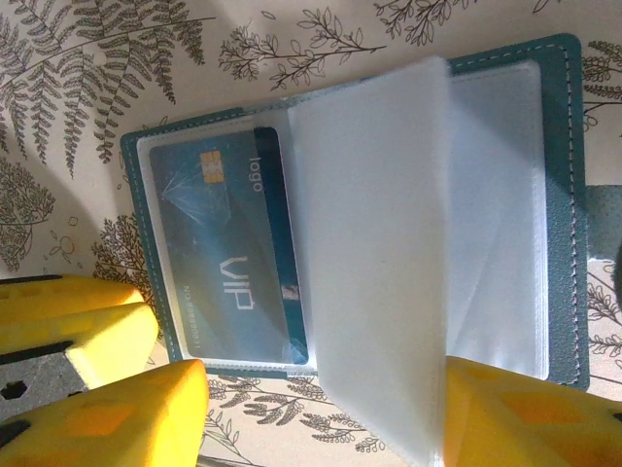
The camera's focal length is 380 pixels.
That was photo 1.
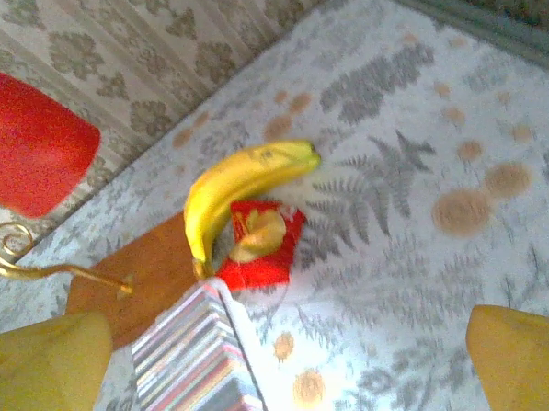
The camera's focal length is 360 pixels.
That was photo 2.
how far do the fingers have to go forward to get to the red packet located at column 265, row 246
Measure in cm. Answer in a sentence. The fingertips would come level with the red packet located at column 265, row 246 after a forward move of 19.4 cm.
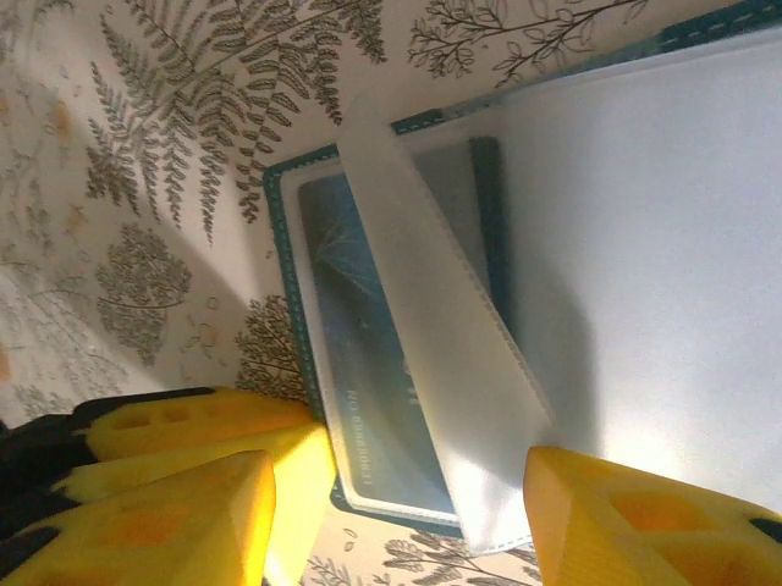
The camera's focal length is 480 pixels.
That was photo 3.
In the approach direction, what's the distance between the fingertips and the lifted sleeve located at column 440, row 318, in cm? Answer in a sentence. Depth-wise, along the approach, the lifted sleeve located at column 440, row 318 lies in front of the fingers by 2.5 cm.
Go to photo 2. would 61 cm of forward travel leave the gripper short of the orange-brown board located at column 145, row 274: no
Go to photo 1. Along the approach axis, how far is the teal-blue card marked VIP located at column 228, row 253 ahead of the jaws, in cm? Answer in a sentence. The teal-blue card marked VIP located at column 228, row 253 lies ahead of the gripper tips, along the gripper axis, by 5.4 cm.
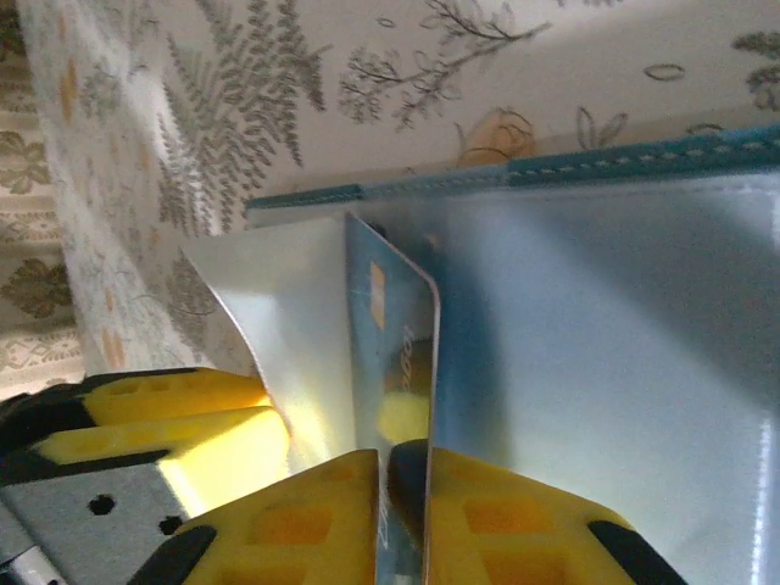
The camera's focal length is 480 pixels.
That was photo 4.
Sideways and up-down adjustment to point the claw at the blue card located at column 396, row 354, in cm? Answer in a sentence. Before approaching the blue card located at column 396, row 354, the arm must first move 0.0 cm to the left and 1.8 cm up.
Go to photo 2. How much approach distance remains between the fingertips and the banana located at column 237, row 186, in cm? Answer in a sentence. The approach-axis offset between the TCP and the banana located at column 237, row 186 is 25.5 cm.
